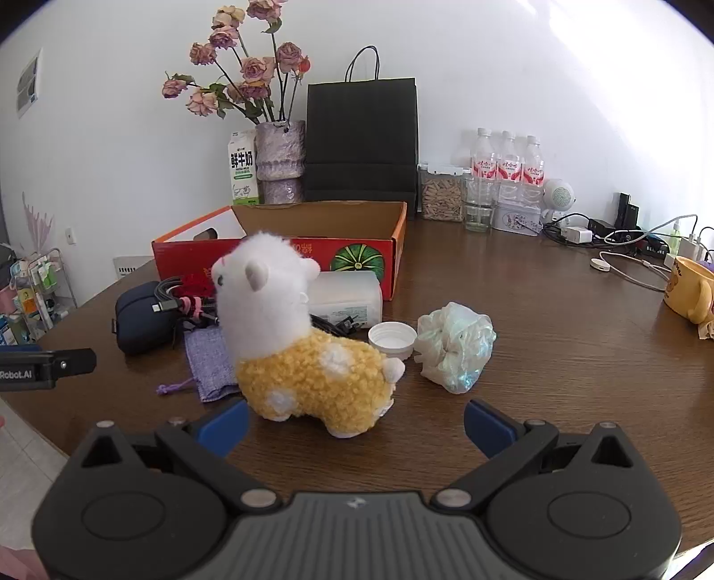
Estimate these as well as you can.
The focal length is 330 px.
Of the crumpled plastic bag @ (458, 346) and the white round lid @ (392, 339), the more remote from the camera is the white round lid.
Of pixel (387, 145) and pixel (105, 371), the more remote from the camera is pixel (387, 145).
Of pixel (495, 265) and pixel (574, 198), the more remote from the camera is pixel (574, 198).
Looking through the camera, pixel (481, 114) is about sixty-five centimetres away.
